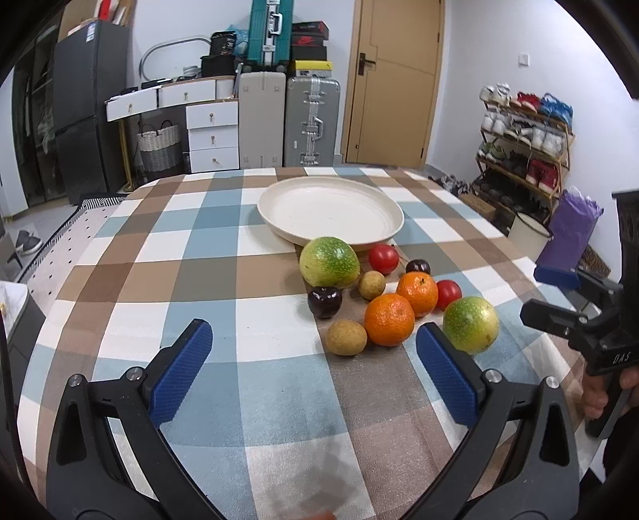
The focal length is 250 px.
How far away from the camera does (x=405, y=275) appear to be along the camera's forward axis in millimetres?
208

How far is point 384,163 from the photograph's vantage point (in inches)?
87.33

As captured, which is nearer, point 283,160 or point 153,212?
point 153,212

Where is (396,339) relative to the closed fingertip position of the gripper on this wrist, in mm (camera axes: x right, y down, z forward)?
(62, 31, 34)

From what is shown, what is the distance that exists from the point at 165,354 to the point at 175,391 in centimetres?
1.5

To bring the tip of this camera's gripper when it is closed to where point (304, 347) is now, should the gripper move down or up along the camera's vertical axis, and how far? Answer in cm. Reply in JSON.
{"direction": "down", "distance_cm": 3.9}

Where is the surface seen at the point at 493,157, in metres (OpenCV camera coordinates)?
(1.174, -0.609, 1.197)

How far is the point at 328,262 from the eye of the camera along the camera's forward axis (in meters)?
0.20

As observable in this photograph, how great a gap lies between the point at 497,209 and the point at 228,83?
74.97 inches

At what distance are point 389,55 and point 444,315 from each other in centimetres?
230.1

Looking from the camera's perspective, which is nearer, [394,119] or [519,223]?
[519,223]

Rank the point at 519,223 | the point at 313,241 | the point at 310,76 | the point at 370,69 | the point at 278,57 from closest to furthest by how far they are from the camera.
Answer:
the point at 313,241, the point at 519,223, the point at 278,57, the point at 310,76, the point at 370,69

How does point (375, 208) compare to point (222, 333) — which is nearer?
point (222, 333)

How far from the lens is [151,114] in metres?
1.48

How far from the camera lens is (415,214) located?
0.38 meters

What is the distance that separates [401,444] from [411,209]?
14.26 inches

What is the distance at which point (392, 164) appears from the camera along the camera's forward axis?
7.342 feet

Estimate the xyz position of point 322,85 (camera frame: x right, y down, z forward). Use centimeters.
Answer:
(6.0, -102.3, 127.8)

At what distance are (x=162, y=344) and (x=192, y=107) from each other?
1567 millimetres

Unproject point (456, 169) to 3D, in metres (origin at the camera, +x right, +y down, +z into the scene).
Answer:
(1.307, -0.739, 1.878)

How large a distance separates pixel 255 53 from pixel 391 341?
5.471 ft

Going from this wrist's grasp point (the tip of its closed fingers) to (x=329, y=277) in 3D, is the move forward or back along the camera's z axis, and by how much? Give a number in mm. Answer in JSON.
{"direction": "forward", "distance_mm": 71}

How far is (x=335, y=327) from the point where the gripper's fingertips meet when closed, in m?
0.04

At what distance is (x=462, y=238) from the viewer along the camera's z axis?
0.33 m

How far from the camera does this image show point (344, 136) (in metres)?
2.00

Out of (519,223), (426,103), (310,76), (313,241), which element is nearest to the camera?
(313,241)

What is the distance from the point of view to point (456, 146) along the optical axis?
5.966 feet
